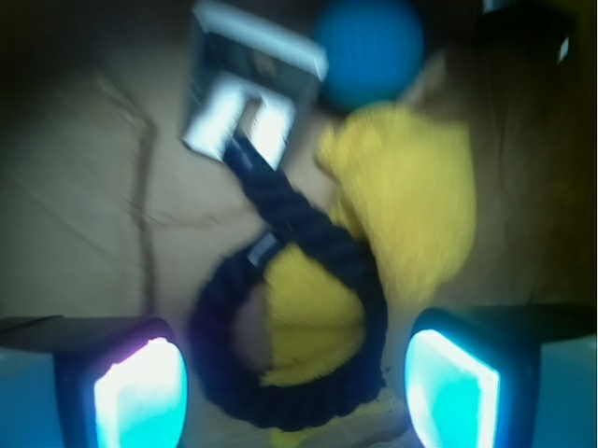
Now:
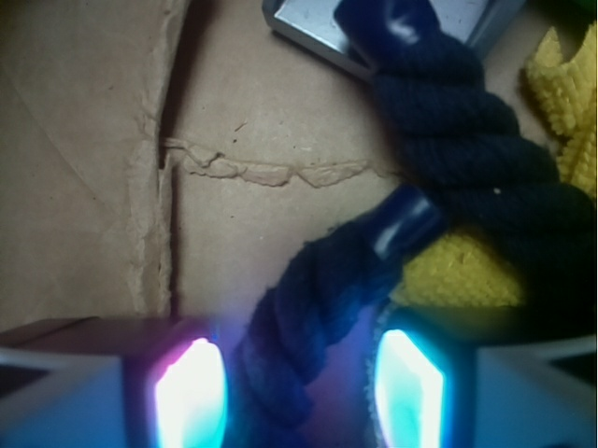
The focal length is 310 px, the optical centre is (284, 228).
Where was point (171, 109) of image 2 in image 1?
[138, 195]
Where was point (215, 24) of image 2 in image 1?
[154, 144]
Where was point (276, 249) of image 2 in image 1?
[209, 260]
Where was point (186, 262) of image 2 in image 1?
[162, 276]
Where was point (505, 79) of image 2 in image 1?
[307, 158]
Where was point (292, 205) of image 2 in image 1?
[214, 237]
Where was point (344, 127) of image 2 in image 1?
[233, 193]
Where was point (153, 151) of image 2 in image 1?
[134, 221]
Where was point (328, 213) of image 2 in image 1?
[232, 237]
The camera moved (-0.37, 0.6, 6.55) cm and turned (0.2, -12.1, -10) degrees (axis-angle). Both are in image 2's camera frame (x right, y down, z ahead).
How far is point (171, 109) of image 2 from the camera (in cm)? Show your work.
Match in image 1: (138, 195)
Lens distortion: small
With the camera's turn undone = (138, 195) rotated by (-0.2, 12.1, 10) degrees = (219, 181)
Shift in y = 181 - 109 = 72 px
Pixels from centre = 181 - 228 = -47 px
Depth = (focal length · move down - pixels from centre · move ahead) / shift = (310 · 0.6 - (-47) · 6.55) / 72 = (186 - (-307.85)) / 72 = 493.85 / 72 = 6.9 cm
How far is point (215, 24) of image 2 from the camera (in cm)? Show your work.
Match in image 1: (154, 144)
Lens distortion: too large to triangulate
Depth by eye ≈ 6.8 cm
